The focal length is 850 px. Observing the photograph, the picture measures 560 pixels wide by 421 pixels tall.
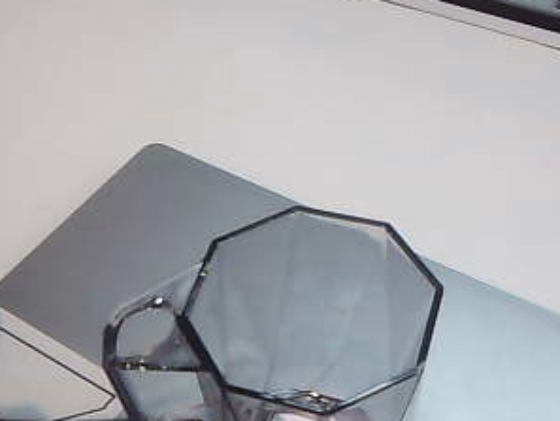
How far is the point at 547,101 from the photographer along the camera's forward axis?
519 mm

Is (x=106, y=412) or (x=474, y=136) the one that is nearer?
(x=106, y=412)

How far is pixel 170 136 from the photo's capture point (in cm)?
51.1

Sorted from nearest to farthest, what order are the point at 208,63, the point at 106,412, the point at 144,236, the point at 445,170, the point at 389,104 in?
the point at 106,412
the point at 144,236
the point at 445,170
the point at 389,104
the point at 208,63

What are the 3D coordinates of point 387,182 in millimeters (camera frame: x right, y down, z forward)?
(59, -15, 477)

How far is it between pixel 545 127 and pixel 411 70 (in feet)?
0.295

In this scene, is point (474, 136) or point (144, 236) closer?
point (144, 236)

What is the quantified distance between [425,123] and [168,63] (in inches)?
6.66

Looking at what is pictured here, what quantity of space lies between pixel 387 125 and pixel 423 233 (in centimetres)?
8.7

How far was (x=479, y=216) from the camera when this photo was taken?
17.95 inches

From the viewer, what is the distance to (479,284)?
399 mm

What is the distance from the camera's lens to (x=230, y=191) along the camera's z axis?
447 millimetres

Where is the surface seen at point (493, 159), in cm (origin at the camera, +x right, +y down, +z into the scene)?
(11.8, -2.7, 48.6)

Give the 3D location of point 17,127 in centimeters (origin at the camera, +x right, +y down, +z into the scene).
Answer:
(-15.9, -5.0, 52.2)

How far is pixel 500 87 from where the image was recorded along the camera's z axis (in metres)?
0.529

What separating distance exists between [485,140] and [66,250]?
0.241 meters

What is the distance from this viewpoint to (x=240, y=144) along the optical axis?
503 mm

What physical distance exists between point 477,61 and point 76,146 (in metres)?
0.251

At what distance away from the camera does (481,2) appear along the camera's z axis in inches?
23.34

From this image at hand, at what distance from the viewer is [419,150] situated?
1.617 ft

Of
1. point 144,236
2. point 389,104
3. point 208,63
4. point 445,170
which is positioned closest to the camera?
point 144,236

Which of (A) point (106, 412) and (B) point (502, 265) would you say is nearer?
(A) point (106, 412)

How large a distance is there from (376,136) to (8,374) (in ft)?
0.809
